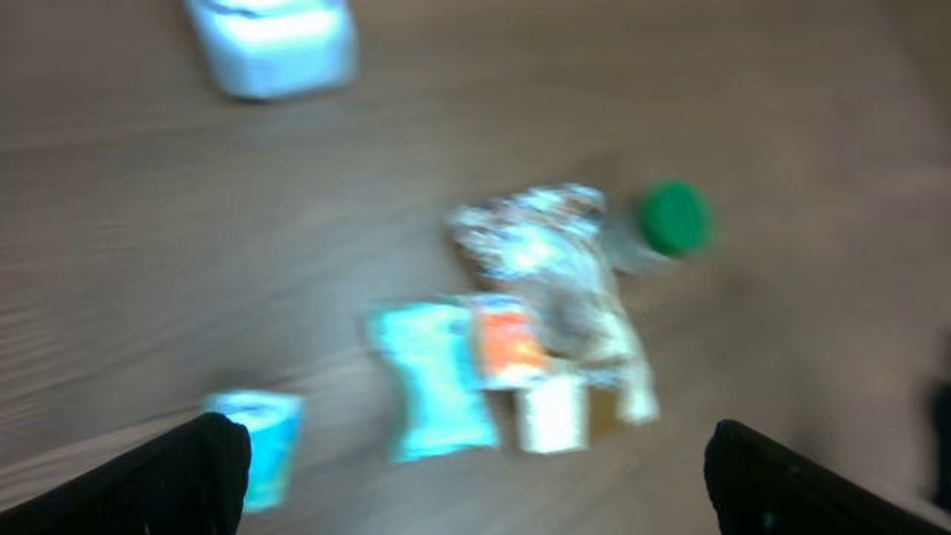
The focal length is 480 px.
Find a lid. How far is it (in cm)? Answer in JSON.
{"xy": [672, 214], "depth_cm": 40.9}
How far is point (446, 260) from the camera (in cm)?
42.6
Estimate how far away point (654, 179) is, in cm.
52.7
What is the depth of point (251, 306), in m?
0.366
